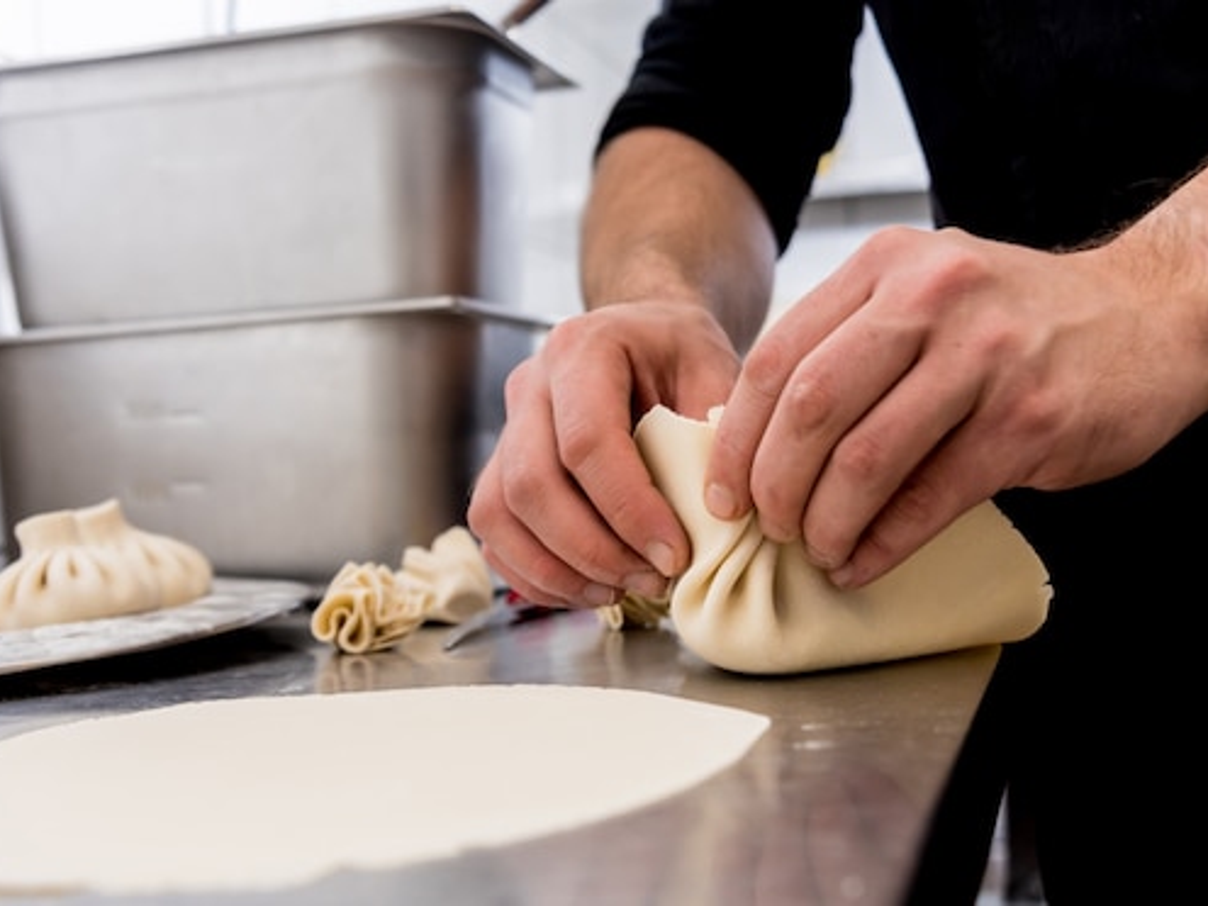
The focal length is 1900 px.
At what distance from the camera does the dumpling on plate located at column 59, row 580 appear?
~82.5cm
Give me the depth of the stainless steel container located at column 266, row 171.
~96.9cm
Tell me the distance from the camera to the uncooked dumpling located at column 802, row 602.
~69.3cm
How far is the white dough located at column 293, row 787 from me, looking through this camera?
~57.1cm
